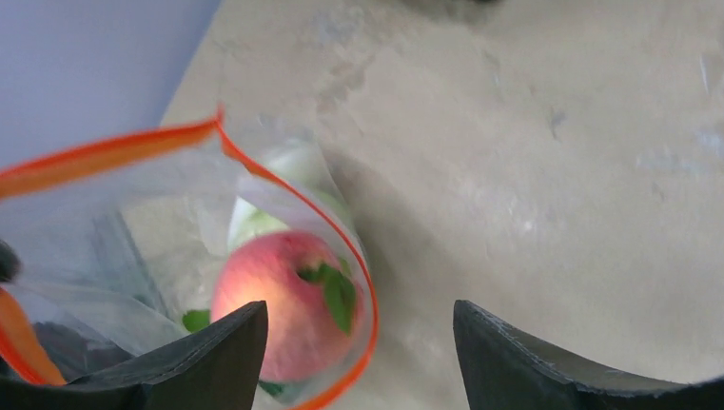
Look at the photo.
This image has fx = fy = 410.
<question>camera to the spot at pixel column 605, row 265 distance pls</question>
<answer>22.7 centimetres</answer>
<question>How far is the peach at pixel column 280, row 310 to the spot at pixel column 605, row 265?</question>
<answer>17.9 centimetres</answer>
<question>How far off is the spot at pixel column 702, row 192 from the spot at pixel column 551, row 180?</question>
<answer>7.4 centimetres</answer>
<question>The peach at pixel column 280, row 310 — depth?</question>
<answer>17.2 centimetres</answer>
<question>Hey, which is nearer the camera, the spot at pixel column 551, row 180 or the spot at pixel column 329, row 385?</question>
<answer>the spot at pixel column 329, row 385</answer>
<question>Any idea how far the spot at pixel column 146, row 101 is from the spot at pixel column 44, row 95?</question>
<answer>11.6 centimetres</answer>
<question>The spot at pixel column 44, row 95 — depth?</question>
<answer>49.9 centimetres</answer>
